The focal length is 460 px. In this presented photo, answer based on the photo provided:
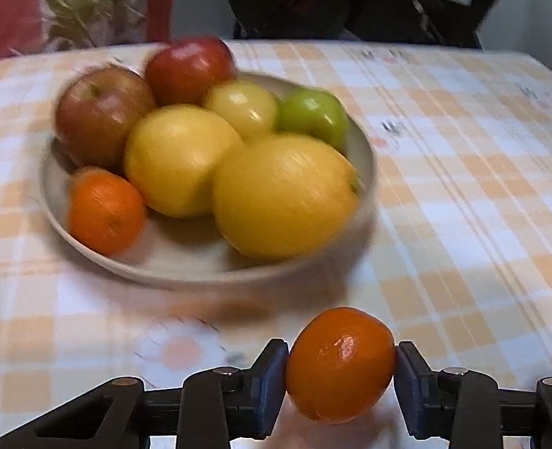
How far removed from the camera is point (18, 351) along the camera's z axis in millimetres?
183

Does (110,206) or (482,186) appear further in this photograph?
(482,186)

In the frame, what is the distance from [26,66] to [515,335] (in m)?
0.457

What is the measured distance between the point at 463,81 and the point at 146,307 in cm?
38.8

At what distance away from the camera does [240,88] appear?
26.4cm

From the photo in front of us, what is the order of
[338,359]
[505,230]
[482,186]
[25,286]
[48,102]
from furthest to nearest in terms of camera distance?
[48,102] → [482,186] → [505,230] → [25,286] → [338,359]

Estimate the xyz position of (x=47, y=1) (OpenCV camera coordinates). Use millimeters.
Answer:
(-403, -379, 650)

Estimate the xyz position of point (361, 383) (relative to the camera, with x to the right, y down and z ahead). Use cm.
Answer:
(2.6, 5.0, 13.6)

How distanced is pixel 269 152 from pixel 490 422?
0.467 ft

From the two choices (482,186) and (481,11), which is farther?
(481,11)

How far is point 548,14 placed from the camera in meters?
1.087

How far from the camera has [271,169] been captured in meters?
0.187

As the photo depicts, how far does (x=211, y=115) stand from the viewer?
0.228 m

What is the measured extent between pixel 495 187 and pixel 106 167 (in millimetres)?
257

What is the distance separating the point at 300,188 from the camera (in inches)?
7.27

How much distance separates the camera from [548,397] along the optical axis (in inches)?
3.16

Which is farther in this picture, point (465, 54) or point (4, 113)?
point (465, 54)

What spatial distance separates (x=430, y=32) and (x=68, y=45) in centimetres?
88.6

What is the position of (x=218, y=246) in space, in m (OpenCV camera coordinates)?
(-0.030, 0.011, 0.234)

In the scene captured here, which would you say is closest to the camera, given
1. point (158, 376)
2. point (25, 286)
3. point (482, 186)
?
point (158, 376)

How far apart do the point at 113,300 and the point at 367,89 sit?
28.3 centimetres

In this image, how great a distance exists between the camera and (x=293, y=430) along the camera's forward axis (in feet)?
0.564

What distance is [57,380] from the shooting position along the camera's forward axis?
176 millimetres
